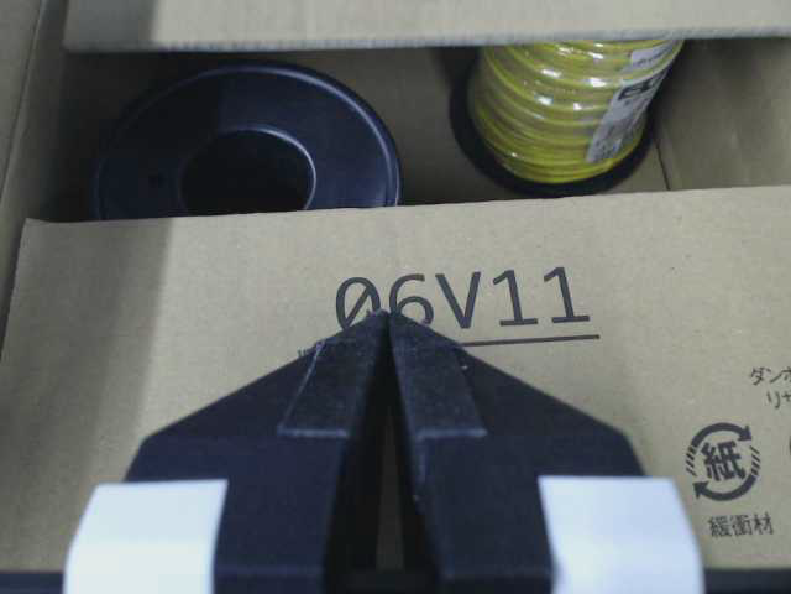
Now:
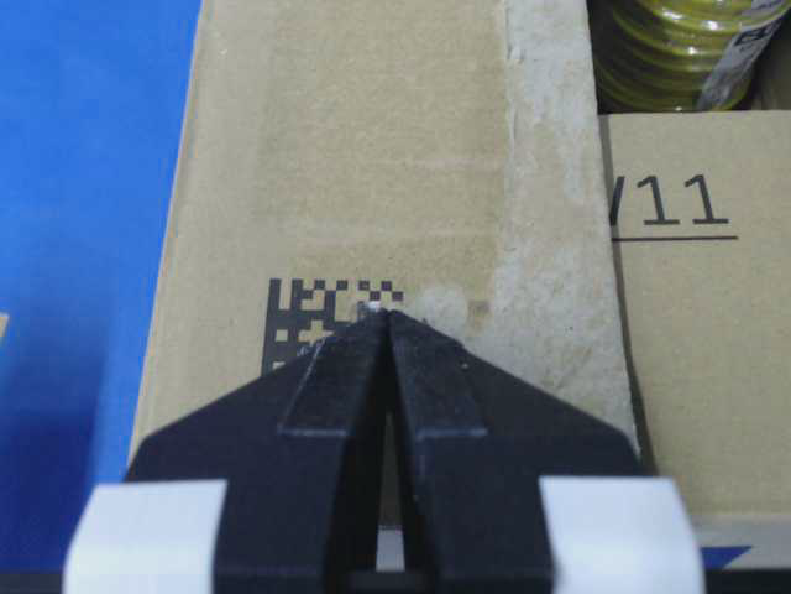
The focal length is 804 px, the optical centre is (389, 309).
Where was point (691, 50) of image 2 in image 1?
[575, 105]
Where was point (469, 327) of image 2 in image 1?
hidden
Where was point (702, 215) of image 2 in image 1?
[562, 313]
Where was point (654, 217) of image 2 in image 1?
[511, 316]
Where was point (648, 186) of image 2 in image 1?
[505, 282]
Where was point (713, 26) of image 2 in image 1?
[594, 82]
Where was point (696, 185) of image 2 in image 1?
[556, 278]
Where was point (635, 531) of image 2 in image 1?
on the gripper
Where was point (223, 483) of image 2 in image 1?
on the gripper
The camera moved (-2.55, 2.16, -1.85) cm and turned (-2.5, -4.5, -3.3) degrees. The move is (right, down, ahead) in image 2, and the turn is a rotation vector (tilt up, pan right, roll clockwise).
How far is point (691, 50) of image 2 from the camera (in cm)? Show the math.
Same point in image 1: (575, 105)
Lens distortion: small
Without the rotation = (575, 105) rotated by (2.5, 4.5, 3.3) degrees = (659, 76)
Disparity in x = 659 - 691 = -32 px
Pixels from centre = 659 - 389 = 270 px
Depth = (focal length * move right - pixels from centre * move ahead) / disparity = (804 * (-2.55) - 270 * (-1.85)) / (-32) = (-2050.2 - (-499.5)) / (-32) = -1550.7 / (-32) = 48.5 cm
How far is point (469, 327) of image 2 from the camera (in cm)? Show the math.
Same point in image 1: hidden, so can't triangulate
Estimated depth ~ 19.2 cm
